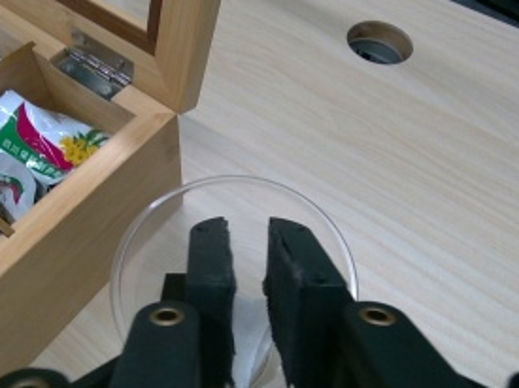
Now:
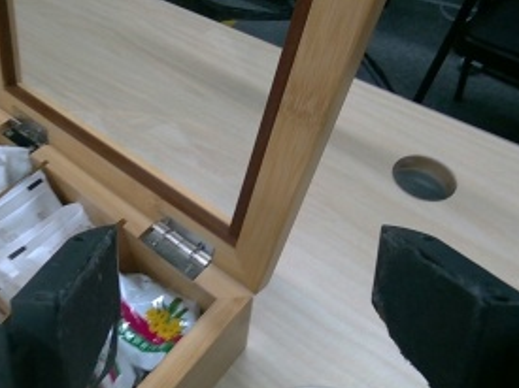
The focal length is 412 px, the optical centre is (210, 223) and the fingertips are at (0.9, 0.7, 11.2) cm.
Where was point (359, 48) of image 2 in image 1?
out of view
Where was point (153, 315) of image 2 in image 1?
[69, 144]
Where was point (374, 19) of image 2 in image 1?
out of view
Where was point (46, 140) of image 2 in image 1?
out of view
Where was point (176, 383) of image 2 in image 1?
[86, 195]
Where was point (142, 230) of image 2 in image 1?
[54, 52]
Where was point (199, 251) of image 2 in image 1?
[118, 72]
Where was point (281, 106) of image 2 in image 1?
out of view
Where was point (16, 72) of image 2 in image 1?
out of view
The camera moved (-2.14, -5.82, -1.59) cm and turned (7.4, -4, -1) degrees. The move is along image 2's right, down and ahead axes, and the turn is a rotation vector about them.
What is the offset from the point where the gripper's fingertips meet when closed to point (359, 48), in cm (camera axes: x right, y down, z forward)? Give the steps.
In image 1: out of view, so can't triangulate
Estimated depth ≈ 12.6 cm
Right of the camera = (x - centre x) × depth / focal length = (359 - 210) × 12.6 / 412 = 4.6 cm
Down from the camera = (y - centre y) × depth / focal length = (48 - 223) × 12.6 / 412 = -5.4 cm
Offset = (right, down, depth) - fingertips = (4.6, -5.4, 12.6) - (0.9, 0.7, 11.2) = (3.7, -6.1, 1.4) cm
Between the fingers? no
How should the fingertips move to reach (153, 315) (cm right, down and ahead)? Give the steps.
In image 1: (69, 144)
Lens distortion: small
Without the rotation = (69, 144) rotated by (-7.4, 4, 1) degrees = (103, 197)
Disparity in y = 197 - 315 = -118 px
Pixels from centre = 197 - 223 = -26 px
Depth = (focal length × move down - pixels from centre × move ahead) / disparity = (412 × (-5.82) - (-26) × (-1.59)) / (-118) = (-2397.84 - 41.34) / (-118) = -2439.18 / (-118) = 20.7 cm
Right of the camera = (x - centre x) × depth / focal length = (153 - 210) × 20.7 / 412 = -2.9 cm
Down from the camera = (y - centre y) × depth / focal length = (315 - 223) × 20.7 / 412 = 4.6 cm
Offset = (right, down, depth) - fingertips = (-2.9, 4.6, 20.7) - (0.9, 0.7, 11.2) = (-3.8, 3.9, 9.5) cm
Between the fingers? no
